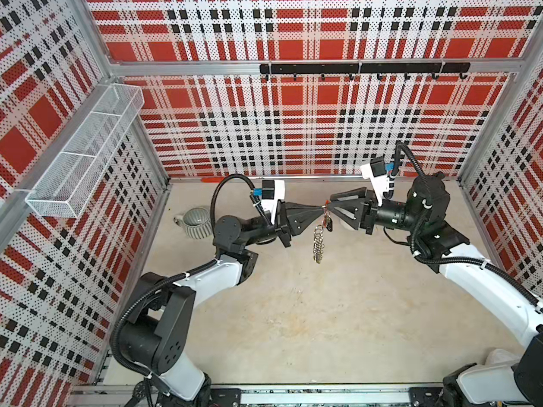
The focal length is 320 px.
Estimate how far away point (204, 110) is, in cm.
106.3
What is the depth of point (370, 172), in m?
0.619
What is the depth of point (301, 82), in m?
0.987
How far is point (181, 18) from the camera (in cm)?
83.6
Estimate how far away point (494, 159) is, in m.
1.098
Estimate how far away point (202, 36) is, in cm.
87.5
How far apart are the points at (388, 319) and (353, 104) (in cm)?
68.5
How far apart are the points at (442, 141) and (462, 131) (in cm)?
7.1
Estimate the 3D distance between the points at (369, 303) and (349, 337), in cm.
12.0
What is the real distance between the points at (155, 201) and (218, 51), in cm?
63.9
